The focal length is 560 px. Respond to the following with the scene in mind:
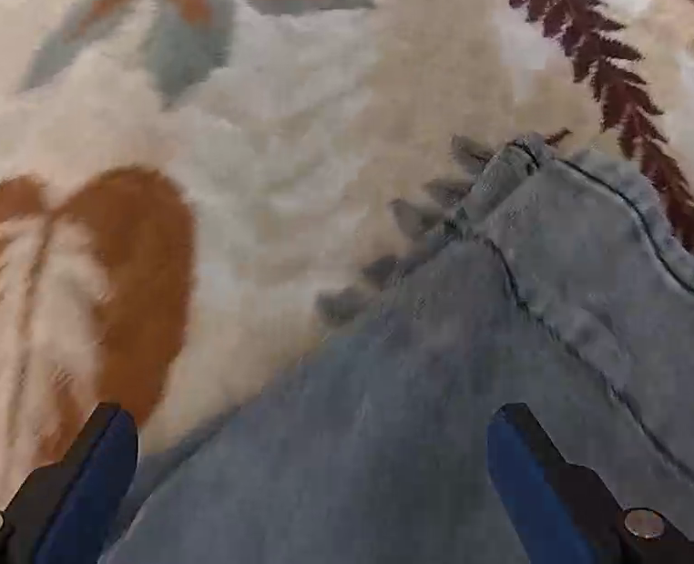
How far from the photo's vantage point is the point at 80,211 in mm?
181

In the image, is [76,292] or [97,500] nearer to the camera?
[97,500]

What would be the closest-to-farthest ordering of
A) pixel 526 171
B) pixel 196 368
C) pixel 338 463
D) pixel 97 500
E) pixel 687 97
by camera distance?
pixel 97 500 < pixel 338 463 < pixel 196 368 < pixel 526 171 < pixel 687 97

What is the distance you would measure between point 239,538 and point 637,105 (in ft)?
0.833

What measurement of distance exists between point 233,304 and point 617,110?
197mm

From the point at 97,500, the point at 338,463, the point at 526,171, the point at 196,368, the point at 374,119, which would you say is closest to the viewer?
the point at 97,500

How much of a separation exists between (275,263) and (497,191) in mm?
83

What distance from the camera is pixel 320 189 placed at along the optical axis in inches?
7.84

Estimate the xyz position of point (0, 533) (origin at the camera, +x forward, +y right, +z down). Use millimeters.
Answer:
(65, -50, 38)

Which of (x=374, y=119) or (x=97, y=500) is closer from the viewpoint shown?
(x=97, y=500)

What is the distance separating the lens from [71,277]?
0.565ft

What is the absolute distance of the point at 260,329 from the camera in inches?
6.94

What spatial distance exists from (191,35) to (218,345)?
138 mm

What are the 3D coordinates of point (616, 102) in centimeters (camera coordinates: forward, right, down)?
(23.8, 13.1, -8.5)

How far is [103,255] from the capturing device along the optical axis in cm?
17.7

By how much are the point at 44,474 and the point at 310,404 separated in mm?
85

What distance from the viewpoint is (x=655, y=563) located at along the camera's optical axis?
0.212 feet

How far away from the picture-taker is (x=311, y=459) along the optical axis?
14.8 cm

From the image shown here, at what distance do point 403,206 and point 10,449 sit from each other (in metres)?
0.159

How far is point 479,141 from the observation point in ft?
0.718

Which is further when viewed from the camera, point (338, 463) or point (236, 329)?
point (236, 329)

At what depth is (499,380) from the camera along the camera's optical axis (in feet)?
0.525

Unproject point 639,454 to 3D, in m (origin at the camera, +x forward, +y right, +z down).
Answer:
(0.148, 0.090, 0.053)
